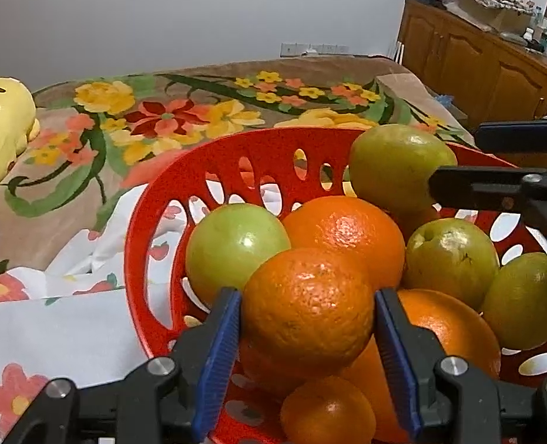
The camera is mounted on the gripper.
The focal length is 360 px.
Which of the two, point (326, 120) or point (318, 61), is further from the camera?

point (318, 61)

How much depth separates point (150, 242) from point (435, 91)? (in feet)

5.3

Does point (452, 92) sit beyond the 3 ft mark from the camera? True or false?

true

